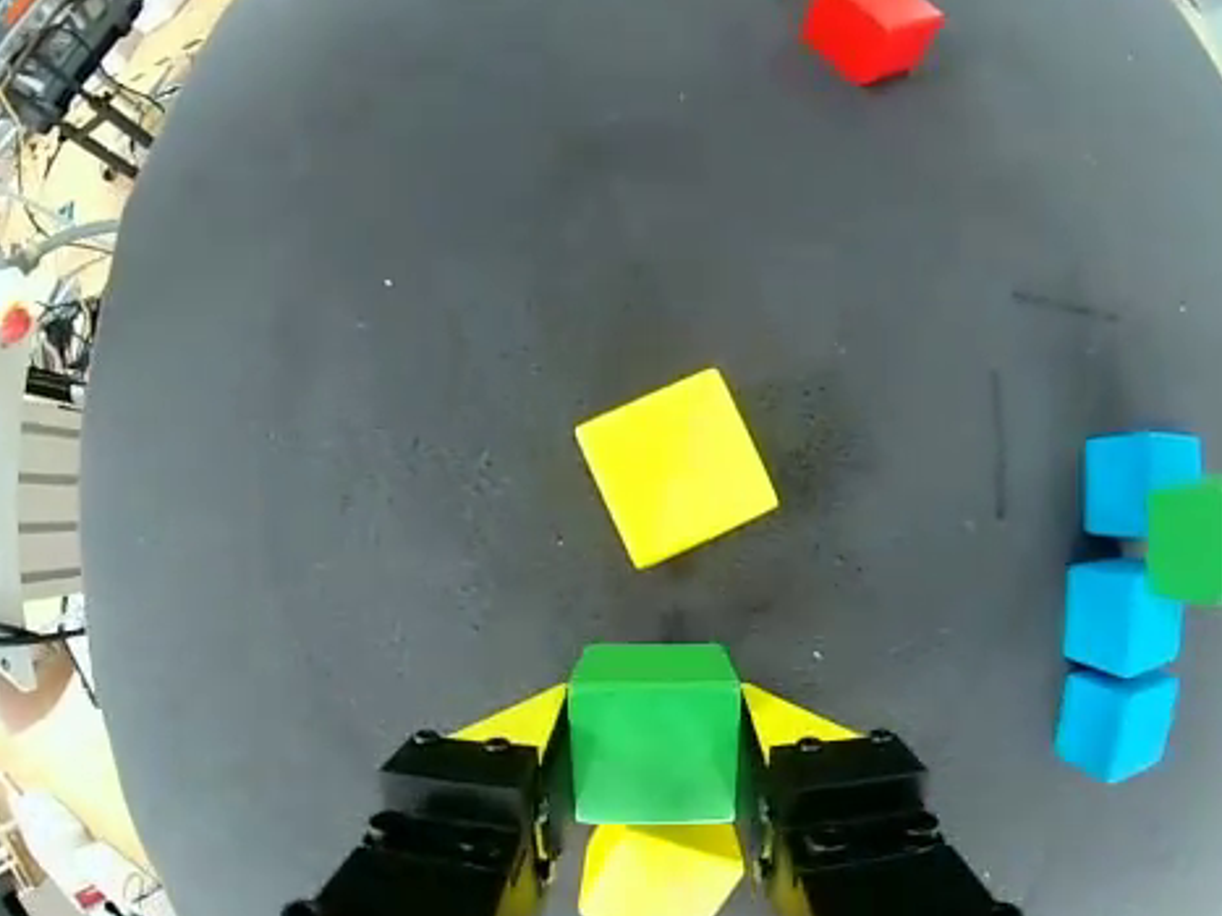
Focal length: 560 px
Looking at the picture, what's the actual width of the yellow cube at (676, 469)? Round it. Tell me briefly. Close to 0.03 m.
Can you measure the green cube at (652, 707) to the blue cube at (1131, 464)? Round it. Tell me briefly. 0.14 m
